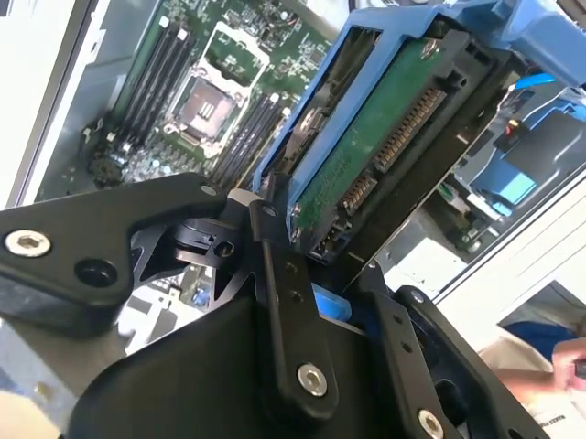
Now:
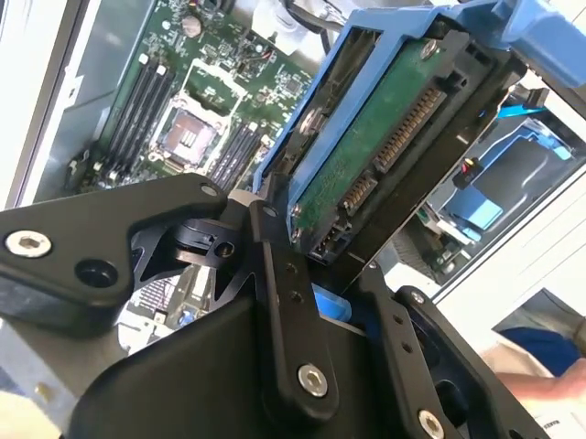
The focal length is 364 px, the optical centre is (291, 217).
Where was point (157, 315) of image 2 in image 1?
[171, 290]
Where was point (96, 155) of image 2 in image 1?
[110, 125]
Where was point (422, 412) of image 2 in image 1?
on the gripper
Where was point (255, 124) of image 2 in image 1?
[276, 96]
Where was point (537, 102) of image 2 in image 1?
hidden
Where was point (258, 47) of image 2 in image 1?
[283, 13]
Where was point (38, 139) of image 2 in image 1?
[57, 95]
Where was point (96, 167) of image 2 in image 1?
[109, 138]
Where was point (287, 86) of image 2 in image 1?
[310, 57]
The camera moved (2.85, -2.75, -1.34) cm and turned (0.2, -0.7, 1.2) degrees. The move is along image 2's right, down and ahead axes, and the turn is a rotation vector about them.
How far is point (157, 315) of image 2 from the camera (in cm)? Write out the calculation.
In image 1: (171, 290)
Lens distortion: small
Without the rotation = (171, 290) rotated by (-0.2, 0.7, -1.2) degrees = (177, 293)
Parallax in y = 293 − 315 = -22 px
Pixels from centre = 293 − 217 = 76 px
Depth = (focal length × move down − pixels from centre × move ahead) ÷ parallax = (364 × (-2.75) − 76 × (-1.34)) ÷ (-22) = (-1001 − (-101.84)) ÷ (-22) = -899.16 ÷ (-22) = 40.9 cm
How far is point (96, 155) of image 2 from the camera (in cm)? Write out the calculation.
In image 1: (110, 125)
Lens distortion: small
Without the rotation = (110, 125) rotated by (-0.2, 0.7, -1.2) degrees = (114, 131)
Parallax in y = 131 − 155 = -24 px
Pixels from centre = 131 − 217 = -86 px
Depth = (focal length × move down − pixels from centre × move ahead) ÷ parallax = (364 × (-2.75) − (-86) × (-1.34)) ÷ (-24) = (-1001 − 115.24) ÷ (-24) = -1116.24 ÷ (-24) = 46.5 cm
